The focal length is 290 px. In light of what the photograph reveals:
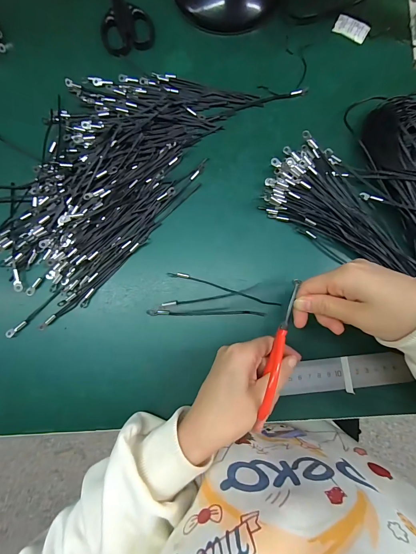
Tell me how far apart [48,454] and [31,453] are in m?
0.056

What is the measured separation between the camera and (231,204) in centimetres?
32.4

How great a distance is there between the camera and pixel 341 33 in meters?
0.350

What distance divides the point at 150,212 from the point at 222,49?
0.732ft

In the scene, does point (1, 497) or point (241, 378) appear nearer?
point (241, 378)

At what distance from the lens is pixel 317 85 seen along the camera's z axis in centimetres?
34.0

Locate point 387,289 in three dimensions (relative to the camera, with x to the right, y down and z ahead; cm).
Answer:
(12.7, 0.9, 20.3)

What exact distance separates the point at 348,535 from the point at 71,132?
43.9cm

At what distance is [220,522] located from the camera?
0.654ft

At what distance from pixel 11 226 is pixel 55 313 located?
0.110m

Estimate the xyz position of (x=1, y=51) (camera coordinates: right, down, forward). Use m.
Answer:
(-0.251, -0.274, 0.349)

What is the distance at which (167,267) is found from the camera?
0.318m

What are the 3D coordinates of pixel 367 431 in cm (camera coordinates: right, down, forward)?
(54.7, 52.9, 98.6)

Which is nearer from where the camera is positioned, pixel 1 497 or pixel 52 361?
pixel 52 361

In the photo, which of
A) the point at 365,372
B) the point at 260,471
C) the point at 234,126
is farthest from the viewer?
the point at 234,126

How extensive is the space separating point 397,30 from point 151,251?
15.69 inches

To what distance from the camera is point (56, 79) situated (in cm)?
34.0

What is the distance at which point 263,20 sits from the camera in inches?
13.96

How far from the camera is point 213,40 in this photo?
0.352 metres

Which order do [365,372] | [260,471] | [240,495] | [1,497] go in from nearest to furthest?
[240,495] < [260,471] < [365,372] < [1,497]

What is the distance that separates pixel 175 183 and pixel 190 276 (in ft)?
0.353

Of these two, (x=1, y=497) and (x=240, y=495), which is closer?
(x=240, y=495)

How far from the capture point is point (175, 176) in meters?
0.326
